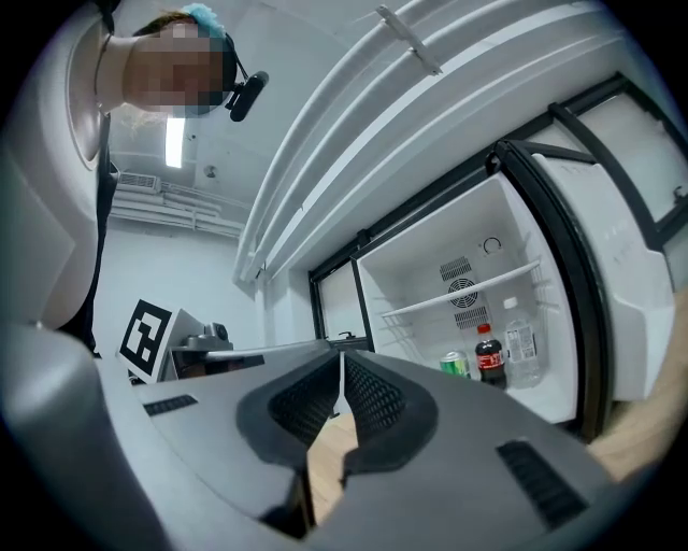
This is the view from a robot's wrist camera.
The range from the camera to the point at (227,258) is 2.2 m.
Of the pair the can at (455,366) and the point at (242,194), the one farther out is the point at (242,194).
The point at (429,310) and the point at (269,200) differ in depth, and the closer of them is the point at (429,310).
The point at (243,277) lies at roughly 2.2 m from the camera.
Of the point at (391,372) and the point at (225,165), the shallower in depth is the point at (391,372).
